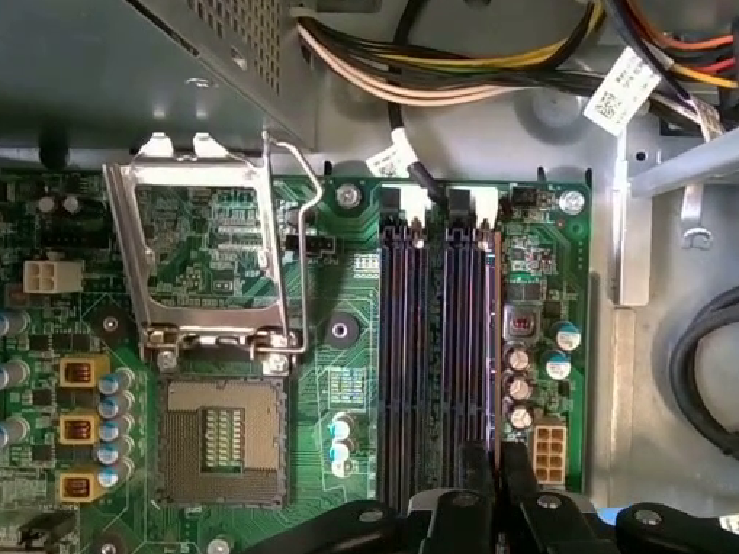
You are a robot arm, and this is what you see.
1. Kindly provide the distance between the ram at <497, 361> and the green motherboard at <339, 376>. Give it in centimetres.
Roughly 5cm in a straight line.
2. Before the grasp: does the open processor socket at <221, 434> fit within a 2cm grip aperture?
no
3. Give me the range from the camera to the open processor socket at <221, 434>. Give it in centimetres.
About 19cm.
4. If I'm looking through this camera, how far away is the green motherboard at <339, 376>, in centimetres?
The depth is 19cm.
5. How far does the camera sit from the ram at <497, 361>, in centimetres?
Estimated at 17cm.
